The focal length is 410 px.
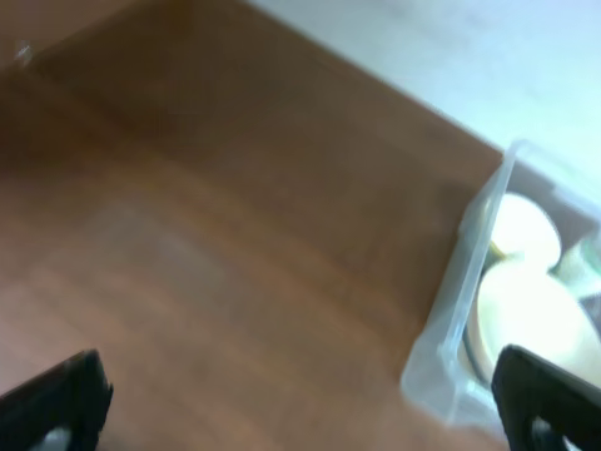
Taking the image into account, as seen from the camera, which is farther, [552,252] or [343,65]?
[343,65]

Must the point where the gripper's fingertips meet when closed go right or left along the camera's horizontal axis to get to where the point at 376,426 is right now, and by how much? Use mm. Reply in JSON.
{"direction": "right", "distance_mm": 82}

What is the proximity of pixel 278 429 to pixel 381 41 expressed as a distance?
0.653 metres

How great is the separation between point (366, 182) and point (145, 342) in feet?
1.247

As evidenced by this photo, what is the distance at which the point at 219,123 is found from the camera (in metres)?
0.608

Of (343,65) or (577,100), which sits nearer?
(577,100)

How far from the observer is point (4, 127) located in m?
0.512

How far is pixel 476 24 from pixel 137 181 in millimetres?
569

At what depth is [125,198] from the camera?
50.4 centimetres

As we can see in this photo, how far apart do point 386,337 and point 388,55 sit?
51.9 centimetres

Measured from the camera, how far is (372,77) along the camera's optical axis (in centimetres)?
77.5

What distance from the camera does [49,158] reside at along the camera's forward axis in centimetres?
50.5

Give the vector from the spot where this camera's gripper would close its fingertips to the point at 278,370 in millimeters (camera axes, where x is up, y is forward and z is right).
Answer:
(-124, 348, -24)

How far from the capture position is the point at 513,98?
69.1 cm

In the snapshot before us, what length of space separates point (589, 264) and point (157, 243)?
0.548m

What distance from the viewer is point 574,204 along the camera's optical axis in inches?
22.66

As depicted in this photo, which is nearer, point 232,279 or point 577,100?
point 232,279

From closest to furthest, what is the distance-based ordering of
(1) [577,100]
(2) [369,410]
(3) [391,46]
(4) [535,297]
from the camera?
(2) [369,410]
(4) [535,297]
(1) [577,100]
(3) [391,46]

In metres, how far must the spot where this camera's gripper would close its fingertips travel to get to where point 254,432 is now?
0.358

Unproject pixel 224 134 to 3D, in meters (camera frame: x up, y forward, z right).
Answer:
(0.134, 0.600, -0.111)

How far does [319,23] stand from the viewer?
76.9cm

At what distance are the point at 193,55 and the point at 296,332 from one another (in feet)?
1.588

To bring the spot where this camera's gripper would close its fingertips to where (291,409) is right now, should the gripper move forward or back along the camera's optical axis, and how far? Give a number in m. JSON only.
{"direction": "forward", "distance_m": 0.330}

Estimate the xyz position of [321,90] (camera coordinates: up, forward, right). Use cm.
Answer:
(23.5, 71.1, 3.6)

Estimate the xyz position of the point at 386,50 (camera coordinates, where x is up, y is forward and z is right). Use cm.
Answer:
(32.1, 74.3, 15.8)

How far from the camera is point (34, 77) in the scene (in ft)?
1.855

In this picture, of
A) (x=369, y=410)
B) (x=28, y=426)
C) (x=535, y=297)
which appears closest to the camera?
(x=28, y=426)
